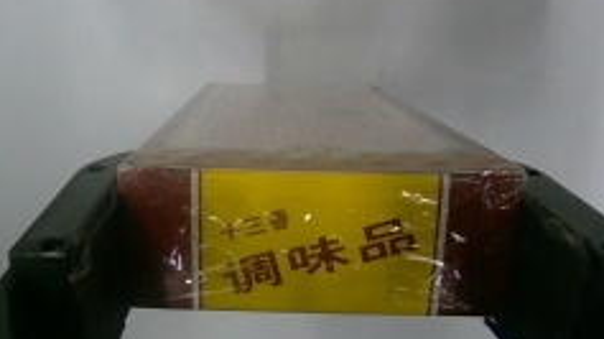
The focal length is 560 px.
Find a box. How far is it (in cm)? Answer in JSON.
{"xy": [314, 202], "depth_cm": 7.3}
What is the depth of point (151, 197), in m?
0.076
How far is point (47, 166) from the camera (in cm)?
27.0
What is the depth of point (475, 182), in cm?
7.4
